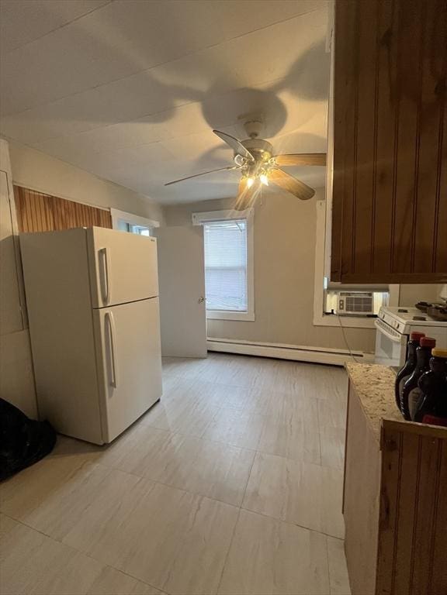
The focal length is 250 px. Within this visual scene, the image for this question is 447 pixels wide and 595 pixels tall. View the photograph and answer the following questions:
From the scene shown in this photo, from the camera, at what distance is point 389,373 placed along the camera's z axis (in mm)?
1147

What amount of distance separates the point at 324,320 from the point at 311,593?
268 centimetres

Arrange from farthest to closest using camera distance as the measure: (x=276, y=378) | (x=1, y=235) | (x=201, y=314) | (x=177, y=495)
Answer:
(x=201, y=314) > (x=276, y=378) > (x=1, y=235) > (x=177, y=495)

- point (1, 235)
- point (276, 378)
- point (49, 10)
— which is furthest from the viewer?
point (276, 378)

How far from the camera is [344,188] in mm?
658

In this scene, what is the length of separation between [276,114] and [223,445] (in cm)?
242

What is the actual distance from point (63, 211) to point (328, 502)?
3085 millimetres

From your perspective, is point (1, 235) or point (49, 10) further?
point (1, 235)

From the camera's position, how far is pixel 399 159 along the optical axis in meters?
0.62

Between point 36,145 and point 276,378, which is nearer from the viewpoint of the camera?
point 36,145

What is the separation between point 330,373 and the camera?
3152mm

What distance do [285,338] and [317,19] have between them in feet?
10.3

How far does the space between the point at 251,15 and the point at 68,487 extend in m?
2.66

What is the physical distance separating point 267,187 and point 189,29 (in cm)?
231

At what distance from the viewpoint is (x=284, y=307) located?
139 inches

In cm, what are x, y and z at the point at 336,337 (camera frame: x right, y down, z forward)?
(152, 54, 333)

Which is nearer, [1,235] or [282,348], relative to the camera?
[1,235]

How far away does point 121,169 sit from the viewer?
2.55 m

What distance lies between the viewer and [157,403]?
2.54 m

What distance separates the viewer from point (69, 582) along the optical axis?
43.0 inches

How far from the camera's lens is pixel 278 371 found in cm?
324

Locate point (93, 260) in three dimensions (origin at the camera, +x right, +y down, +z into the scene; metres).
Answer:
(-0.91, -0.26, 1.74)

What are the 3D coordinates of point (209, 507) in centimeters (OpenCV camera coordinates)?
(-8, 121, 142)
